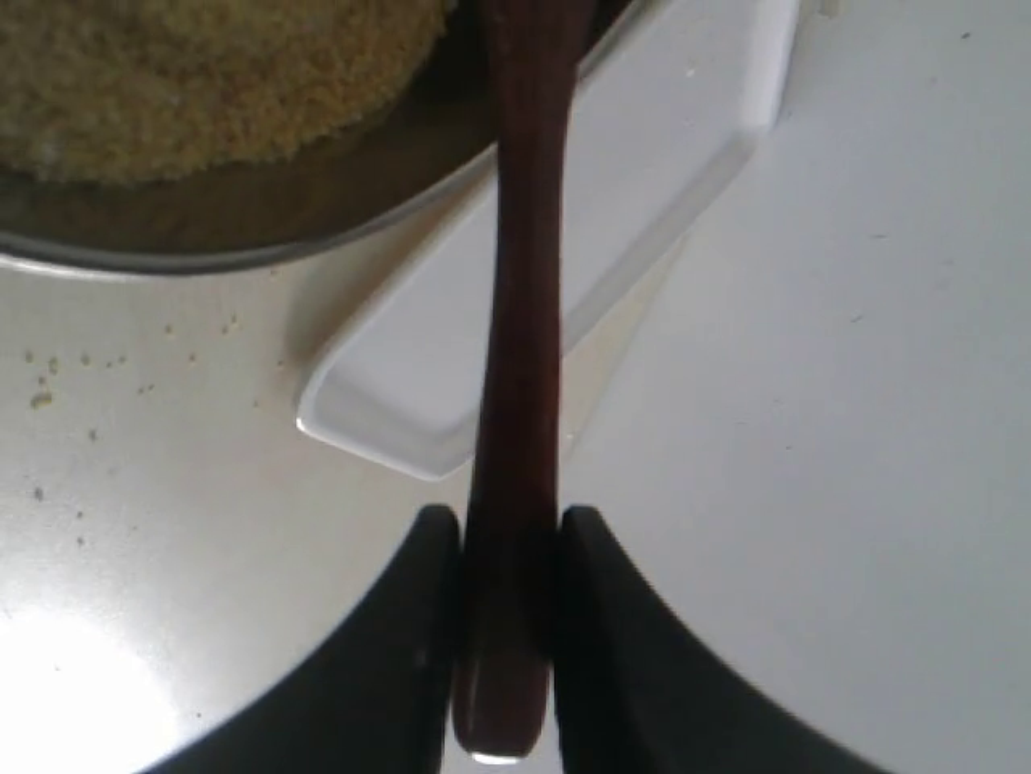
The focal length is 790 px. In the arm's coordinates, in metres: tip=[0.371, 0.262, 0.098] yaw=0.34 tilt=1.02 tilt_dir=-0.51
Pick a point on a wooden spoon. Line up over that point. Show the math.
Wooden spoon: at (535, 36)
Going straight down, the gripper lands at: (105, 177)
Offset right in the image ≈ 0.042 m
Offset up in the image ≈ 0.050 m
Image right, in the arm's axes = (cos(yaw), sin(yaw)) = (cos(0.34), sin(0.34)) = (0.943, 0.333)
Image up, in the arm's axes = (-sin(yaw), cos(yaw)) = (-0.333, 0.943)
Move = offset right × image right + offset up × image up = 0.042 × (0.943, 0.333) + 0.050 × (-0.333, 0.943) = (0.023, 0.061) m
Target = tip + move = (0.371, 0.262) + (0.023, 0.061) = (0.394, 0.323) m
Length of the move = √(0.023² + 0.061²) = 0.065 m
Lined up before moving (within 0.02 m)? 0.065 ≥ 0.02, so no
